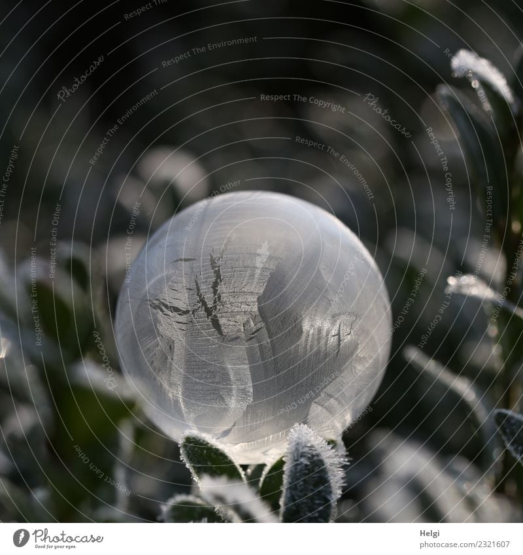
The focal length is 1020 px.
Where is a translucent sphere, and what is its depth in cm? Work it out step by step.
Pixel: (253, 323)
Endpoints: (116, 325), (390, 321)
Size in pixels = sqrt((390 - 116)**2 + (325 - 321)**2) = 274 px
Real size ~ 4.4 cm
Distance from the camera = focal length * real size / size in pixels = 1020 * 4.4 / 274 = 16.4 cm
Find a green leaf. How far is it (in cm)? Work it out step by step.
Pixel: (479, 148)
Endpoints: (445, 85), (503, 227)
Size in pixels = sqrt((503 - 445)**2 + (227 - 85)**2) = 153 px
Real size ~ 2.6 cm
Distance from the camera = focal length * real size / size in pixels = 1020 * 2.6 / 153 = 17.3 cm
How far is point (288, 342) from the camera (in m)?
0.16
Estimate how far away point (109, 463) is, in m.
0.17
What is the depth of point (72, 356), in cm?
17.6
